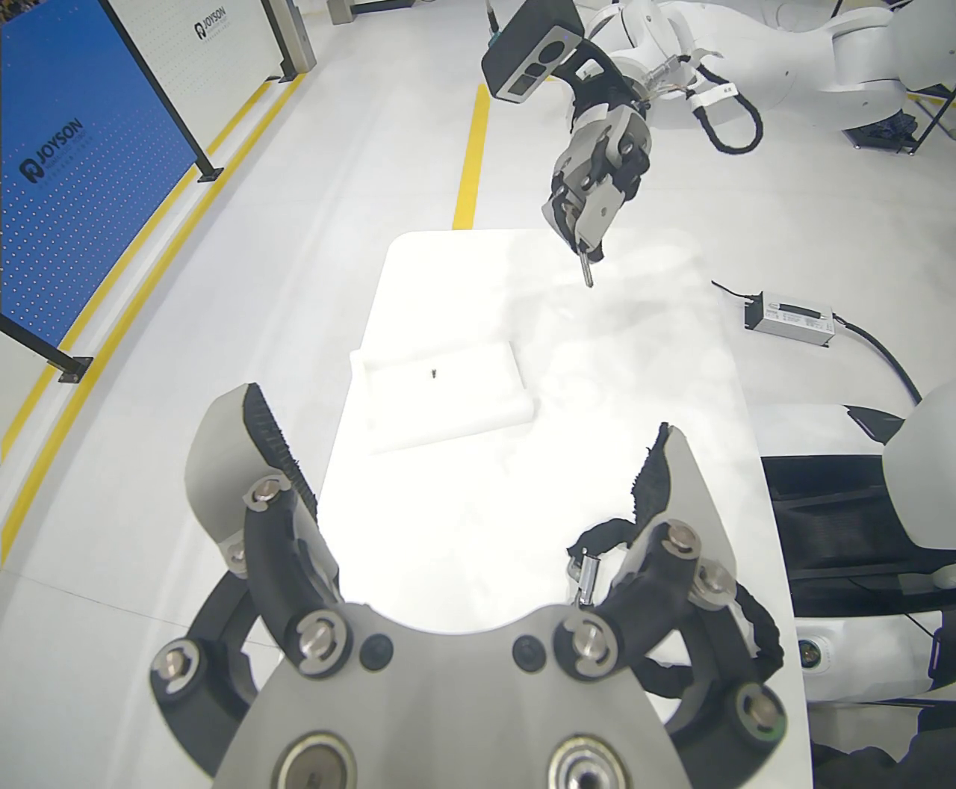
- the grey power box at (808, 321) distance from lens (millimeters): 1186
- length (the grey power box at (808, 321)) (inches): 12
